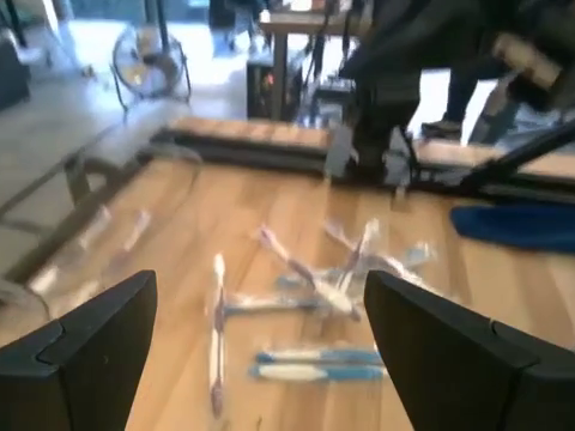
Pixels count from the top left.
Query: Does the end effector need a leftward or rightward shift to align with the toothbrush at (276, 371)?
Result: I'm going with right.
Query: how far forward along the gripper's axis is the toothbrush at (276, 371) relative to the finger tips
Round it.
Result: Approx. 7 inches.
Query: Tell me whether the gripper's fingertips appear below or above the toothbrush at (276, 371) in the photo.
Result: In the photo, the gripper's fingertips are above the toothbrush at (276, 371).
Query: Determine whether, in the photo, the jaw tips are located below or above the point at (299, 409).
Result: The jaw tips appear above the point at (299, 409) in the photo.
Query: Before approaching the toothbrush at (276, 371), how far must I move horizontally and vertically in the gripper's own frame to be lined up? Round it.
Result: Move the gripper 1 inch to the right and 8 inches down.
